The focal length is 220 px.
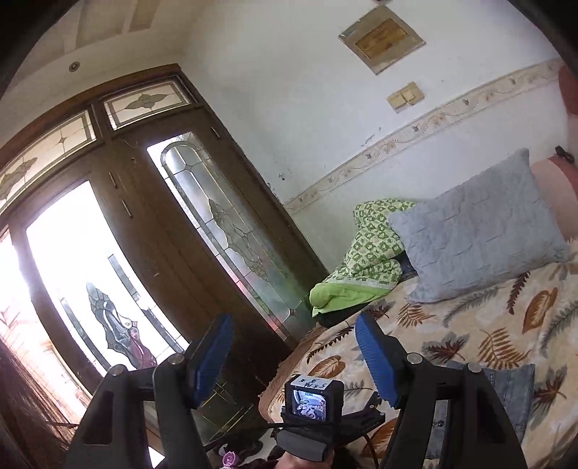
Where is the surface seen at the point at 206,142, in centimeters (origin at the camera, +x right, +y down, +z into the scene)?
(-58.9, -76.4, 130.0)

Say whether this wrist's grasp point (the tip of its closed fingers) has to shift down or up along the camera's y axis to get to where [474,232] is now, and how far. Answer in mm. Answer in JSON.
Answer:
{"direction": "up", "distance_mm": 109}

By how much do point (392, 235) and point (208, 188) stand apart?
3.488ft

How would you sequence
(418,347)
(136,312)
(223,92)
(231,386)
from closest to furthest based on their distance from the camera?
1. (418,347)
2. (136,312)
3. (231,386)
4. (223,92)

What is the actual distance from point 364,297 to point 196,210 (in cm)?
100.6

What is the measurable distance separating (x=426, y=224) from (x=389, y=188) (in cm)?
42.6

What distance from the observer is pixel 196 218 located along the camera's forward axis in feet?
3.838

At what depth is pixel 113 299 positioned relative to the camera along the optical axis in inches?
32.26

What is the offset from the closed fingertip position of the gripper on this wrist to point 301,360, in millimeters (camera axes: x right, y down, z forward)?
(34, 405, 720)

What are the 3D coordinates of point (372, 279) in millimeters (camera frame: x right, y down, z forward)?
(335, 106, 893)

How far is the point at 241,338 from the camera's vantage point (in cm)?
115.2

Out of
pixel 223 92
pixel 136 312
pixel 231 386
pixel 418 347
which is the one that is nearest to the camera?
pixel 418 347

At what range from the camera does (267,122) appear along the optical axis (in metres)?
1.271

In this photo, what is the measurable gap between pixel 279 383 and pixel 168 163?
52.26 inches

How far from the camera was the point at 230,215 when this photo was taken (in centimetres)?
130.0

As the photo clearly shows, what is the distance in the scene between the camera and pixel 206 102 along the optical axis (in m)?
1.399

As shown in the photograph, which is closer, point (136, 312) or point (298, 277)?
point (136, 312)

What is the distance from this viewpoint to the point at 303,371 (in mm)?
783

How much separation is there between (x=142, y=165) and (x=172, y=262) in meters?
0.625

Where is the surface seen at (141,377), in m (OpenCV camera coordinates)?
(-0.065, 0.053, 0.068)

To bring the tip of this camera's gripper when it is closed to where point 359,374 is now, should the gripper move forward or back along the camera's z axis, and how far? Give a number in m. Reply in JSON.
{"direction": "forward", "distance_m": 0.482}

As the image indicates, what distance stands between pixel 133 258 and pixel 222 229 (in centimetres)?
54.8

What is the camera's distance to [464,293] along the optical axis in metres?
0.575

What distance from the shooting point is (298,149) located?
1268 millimetres

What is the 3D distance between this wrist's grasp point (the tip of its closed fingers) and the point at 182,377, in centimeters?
7.5

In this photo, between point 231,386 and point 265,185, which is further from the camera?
point 265,185
